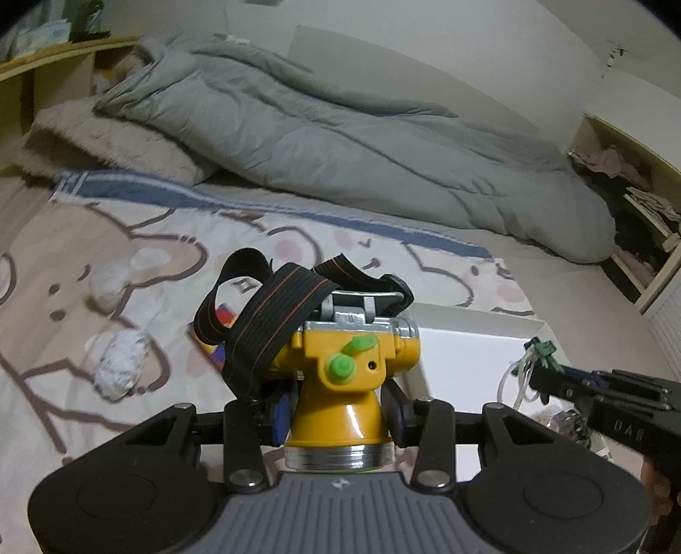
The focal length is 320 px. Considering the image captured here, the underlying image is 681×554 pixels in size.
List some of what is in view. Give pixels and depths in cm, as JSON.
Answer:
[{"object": "black elastic strap", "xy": [273, 323], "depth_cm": 11.5}, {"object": "cartoon-print bedsheet", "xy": [128, 239], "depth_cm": 40.8}]

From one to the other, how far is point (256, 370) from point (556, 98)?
67.92 inches

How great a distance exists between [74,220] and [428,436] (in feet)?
1.90

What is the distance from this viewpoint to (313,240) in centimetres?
51.5

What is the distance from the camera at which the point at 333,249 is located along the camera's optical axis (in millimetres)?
520

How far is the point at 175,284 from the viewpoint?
1.296ft

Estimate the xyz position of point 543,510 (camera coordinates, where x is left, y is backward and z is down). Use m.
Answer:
(-0.040, -0.044, 0.039)

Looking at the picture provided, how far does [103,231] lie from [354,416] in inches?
19.74

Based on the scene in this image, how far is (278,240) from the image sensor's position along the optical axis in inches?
19.51

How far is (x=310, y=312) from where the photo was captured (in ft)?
0.38

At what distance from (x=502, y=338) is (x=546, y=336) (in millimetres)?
96

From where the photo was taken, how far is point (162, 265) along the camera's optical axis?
40.6 centimetres

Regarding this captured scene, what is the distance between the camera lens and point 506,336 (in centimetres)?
51.7

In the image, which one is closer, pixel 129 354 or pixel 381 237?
pixel 129 354

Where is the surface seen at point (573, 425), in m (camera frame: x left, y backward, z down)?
(-0.351, -0.360, 0.173)

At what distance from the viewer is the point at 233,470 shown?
0.207 feet

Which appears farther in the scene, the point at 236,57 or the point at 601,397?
the point at 236,57

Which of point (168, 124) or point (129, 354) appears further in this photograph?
point (168, 124)
